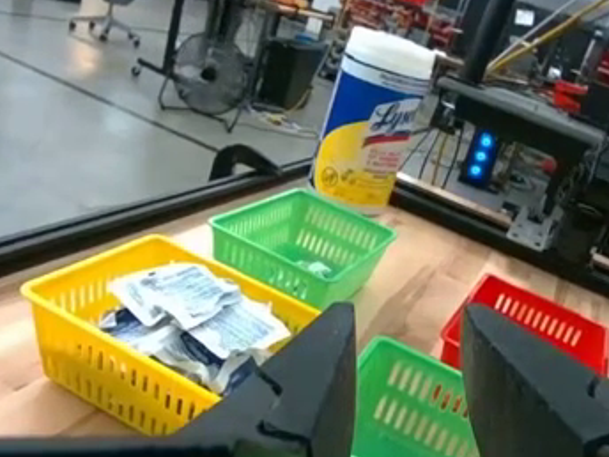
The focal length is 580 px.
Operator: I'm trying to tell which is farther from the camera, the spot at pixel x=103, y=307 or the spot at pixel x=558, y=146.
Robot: The spot at pixel x=558, y=146 lies farther out.
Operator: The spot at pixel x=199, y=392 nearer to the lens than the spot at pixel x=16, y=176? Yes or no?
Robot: Yes
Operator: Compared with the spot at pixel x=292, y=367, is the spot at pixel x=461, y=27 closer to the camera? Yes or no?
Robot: No
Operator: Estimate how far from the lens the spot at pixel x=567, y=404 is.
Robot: The camera is 2.5 in from the spot at pixel x=567, y=404.
